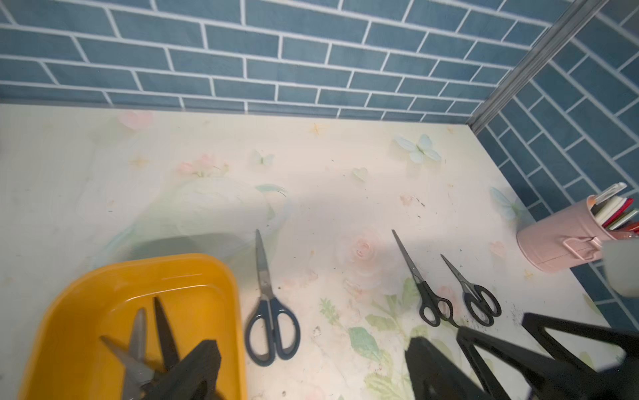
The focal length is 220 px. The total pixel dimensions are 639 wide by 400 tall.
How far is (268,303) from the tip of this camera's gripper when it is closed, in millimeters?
219

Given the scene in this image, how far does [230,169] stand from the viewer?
1.263ft

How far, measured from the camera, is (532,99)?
0.510 m

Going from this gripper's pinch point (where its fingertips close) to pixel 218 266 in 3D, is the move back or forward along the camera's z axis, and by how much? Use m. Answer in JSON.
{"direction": "forward", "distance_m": 0.154}

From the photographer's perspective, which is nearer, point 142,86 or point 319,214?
point 319,214

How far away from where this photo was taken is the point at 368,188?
1.411 feet

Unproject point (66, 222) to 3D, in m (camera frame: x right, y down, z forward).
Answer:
(-0.325, 0.012, 0.294)

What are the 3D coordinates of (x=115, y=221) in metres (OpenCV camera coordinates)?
(-0.271, 0.011, 0.308)

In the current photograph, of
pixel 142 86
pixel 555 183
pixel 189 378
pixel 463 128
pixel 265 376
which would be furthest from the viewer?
pixel 463 128

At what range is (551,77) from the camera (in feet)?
1.565

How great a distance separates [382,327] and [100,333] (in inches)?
13.43

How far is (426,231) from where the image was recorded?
0.412 m

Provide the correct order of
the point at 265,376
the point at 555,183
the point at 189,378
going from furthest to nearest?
the point at 555,183, the point at 265,376, the point at 189,378

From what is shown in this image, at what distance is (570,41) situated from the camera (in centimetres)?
44.6

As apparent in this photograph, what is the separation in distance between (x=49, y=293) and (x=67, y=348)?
0.276 feet

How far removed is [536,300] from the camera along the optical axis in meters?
0.395

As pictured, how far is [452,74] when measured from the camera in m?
0.504

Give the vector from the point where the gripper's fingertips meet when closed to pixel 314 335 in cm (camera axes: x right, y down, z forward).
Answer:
(0.1, 9.9, 19.7)

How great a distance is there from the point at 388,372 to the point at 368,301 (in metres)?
0.083

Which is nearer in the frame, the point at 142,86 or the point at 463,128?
the point at 142,86

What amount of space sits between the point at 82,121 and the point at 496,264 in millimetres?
758

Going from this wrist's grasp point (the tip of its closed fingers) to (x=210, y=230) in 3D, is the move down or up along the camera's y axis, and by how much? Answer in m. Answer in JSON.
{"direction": "up", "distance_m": 0.026}

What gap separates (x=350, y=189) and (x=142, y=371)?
365 mm

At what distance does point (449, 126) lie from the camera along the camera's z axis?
601mm

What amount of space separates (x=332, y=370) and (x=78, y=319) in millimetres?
282

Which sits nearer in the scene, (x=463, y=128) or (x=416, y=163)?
(x=416, y=163)

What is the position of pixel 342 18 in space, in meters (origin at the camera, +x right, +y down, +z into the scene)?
(0.049, -0.304, 0.375)
